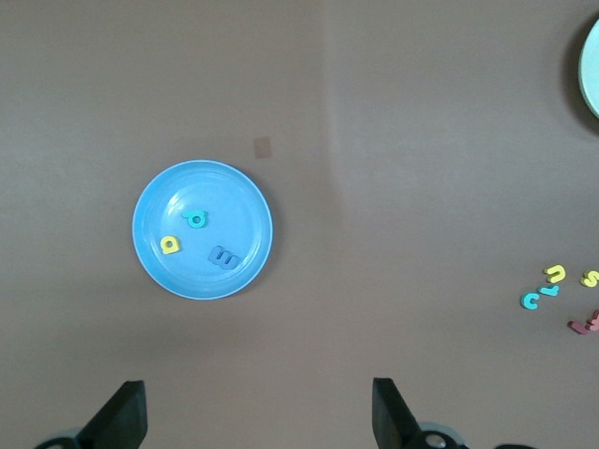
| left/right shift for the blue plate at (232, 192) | Left 7 centimeters |
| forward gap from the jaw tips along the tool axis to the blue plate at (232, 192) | 40 centimeters |
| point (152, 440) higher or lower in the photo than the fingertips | Lower |
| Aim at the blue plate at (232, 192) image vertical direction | Up |
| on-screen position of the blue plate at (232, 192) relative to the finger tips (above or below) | Above |
